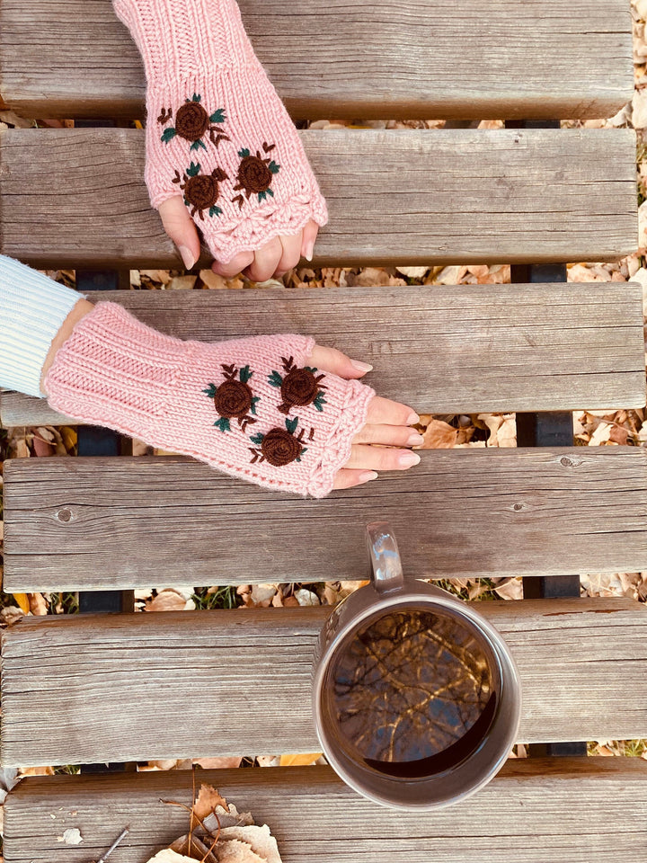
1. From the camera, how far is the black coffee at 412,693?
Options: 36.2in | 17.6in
17.6in
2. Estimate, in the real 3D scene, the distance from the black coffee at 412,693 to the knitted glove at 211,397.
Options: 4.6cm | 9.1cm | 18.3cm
18.3cm
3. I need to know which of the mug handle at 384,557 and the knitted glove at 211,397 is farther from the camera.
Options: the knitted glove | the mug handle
the knitted glove
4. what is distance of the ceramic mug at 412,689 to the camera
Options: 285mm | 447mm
447mm
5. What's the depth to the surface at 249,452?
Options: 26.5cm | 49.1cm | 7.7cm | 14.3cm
49.1cm
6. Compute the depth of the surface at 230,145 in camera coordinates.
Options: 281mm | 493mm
493mm
